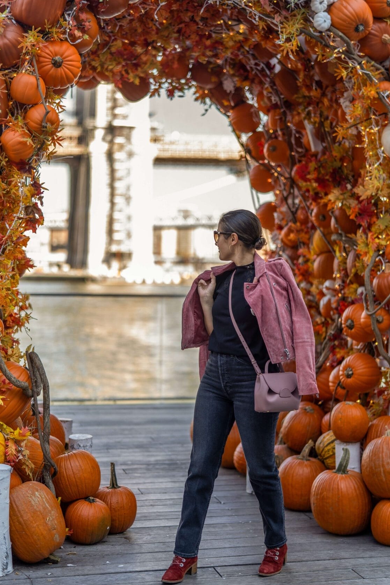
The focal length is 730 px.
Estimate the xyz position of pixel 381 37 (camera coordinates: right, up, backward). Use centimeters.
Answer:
(83, 113, -321)

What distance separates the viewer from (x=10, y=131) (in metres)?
2.70

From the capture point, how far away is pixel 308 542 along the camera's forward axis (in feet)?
9.95

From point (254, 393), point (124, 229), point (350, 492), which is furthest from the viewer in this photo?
point (124, 229)

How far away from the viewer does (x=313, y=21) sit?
313cm

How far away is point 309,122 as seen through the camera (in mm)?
4096

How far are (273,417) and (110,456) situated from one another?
2.15m

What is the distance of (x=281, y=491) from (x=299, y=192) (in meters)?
2.19

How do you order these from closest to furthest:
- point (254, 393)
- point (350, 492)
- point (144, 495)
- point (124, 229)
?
point (254, 393) → point (350, 492) → point (144, 495) → point (124, 229)

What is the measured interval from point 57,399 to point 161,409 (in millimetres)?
987

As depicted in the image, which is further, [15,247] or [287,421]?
[287,421]

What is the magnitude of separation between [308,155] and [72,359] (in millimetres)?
17550

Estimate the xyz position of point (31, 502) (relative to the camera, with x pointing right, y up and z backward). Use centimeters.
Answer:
(-60, -77, -266)

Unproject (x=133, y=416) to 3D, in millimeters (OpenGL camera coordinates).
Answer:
(-493, -997, -5860)

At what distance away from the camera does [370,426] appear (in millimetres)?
3294

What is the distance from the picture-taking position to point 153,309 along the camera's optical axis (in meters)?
41.8

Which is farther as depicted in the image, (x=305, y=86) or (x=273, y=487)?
(x=305, y=86)

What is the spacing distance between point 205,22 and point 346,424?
2.08 m

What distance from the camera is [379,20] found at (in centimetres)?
324

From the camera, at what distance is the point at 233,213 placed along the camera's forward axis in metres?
2.63

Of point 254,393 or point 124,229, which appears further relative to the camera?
point 124,229

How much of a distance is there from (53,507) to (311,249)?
2.26m

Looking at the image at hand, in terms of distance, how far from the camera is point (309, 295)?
4388mm
